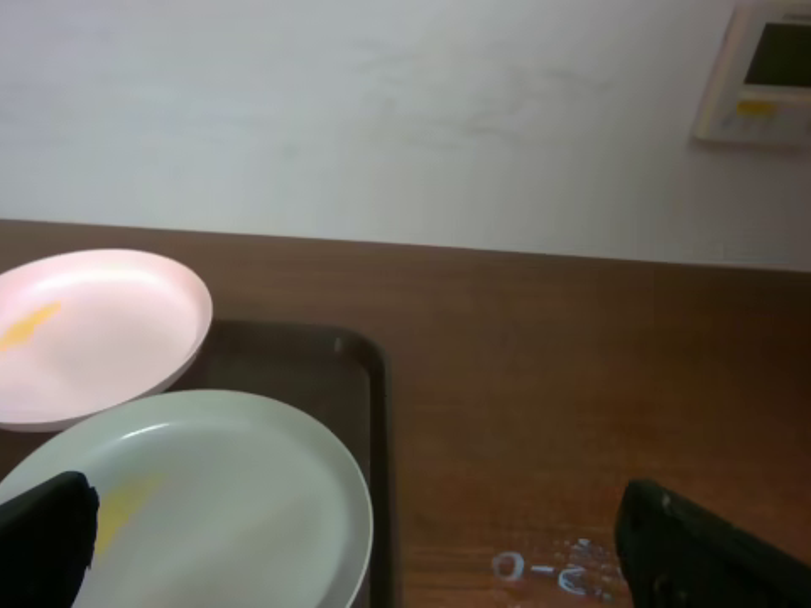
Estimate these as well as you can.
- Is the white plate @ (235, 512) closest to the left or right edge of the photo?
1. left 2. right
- 1
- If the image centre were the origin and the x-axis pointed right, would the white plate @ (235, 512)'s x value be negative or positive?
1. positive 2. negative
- 2
